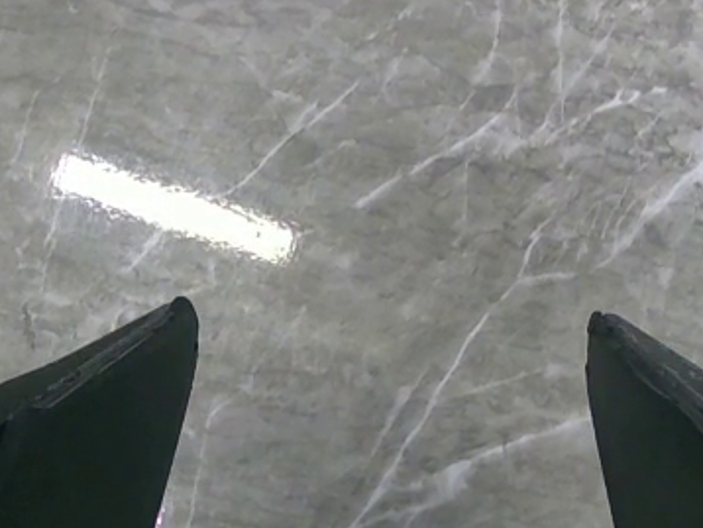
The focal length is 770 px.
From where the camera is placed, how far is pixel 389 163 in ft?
1.157

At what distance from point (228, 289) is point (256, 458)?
2.90 inches

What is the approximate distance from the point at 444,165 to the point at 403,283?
0.058m

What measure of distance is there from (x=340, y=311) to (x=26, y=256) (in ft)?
0.437

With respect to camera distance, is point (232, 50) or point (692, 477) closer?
point (692, 477)

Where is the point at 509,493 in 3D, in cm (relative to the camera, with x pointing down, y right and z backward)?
(10.6, 7.3, -35.2)

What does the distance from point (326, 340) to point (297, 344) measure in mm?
13

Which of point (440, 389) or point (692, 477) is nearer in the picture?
point (692, 477)

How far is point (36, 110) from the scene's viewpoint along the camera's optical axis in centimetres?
33.4

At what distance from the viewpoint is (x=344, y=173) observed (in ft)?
1.147

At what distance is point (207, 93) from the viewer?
0.343 m

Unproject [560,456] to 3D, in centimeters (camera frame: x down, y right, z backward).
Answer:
(9.0, 9.8, -35.6)

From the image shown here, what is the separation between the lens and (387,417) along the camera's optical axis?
34.7 cm

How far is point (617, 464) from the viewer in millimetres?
126

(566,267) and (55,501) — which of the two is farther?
(566,267)

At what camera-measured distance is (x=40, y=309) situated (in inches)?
13.02

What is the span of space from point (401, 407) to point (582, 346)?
91mm

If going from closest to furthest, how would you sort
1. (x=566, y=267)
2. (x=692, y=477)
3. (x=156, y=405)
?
(x=692, y=477) < (x=156, y=405) < (x=566, y=267)

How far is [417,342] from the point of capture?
1.149 feet

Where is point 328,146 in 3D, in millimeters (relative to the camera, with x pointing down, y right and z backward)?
(-54, -10, -349)

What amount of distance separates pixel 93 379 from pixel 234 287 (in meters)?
0.233

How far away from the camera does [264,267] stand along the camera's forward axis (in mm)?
343

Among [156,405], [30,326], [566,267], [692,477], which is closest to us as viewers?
[692,477]
